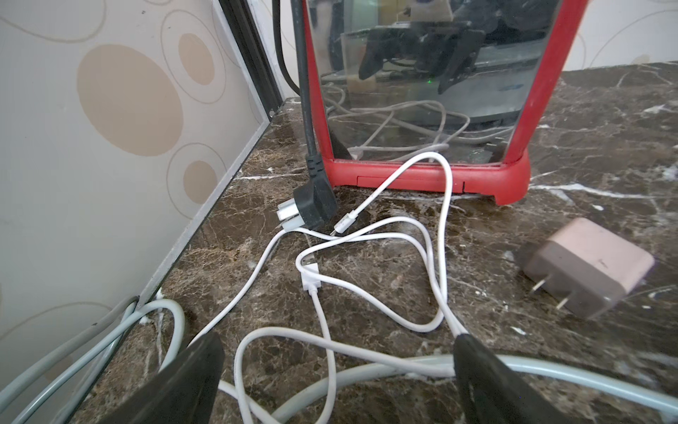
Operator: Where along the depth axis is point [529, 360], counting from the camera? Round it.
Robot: 13 centimetres.
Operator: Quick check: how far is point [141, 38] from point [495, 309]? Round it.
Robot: 42 centimetres.
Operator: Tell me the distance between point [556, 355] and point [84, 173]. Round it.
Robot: 39 centimetres.
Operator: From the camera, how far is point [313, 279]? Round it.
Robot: 18 centimetres.
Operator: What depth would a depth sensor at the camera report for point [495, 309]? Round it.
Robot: 16 centimetres.
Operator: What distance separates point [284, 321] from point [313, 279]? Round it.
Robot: 4 centimetres.
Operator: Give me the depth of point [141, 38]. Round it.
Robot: 27 centimetres.
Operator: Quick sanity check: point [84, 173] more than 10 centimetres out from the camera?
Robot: Yes.
